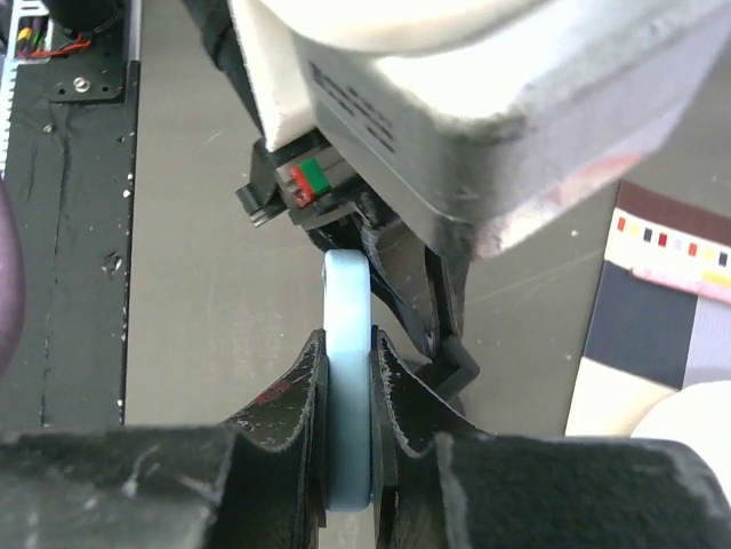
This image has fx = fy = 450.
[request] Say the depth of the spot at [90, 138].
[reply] 41.8 centimetres from the camera.
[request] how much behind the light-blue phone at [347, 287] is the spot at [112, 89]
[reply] Roughly 30.5 centimetres.
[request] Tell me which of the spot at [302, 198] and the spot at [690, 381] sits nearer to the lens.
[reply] I'd say the spot at [302, 198].
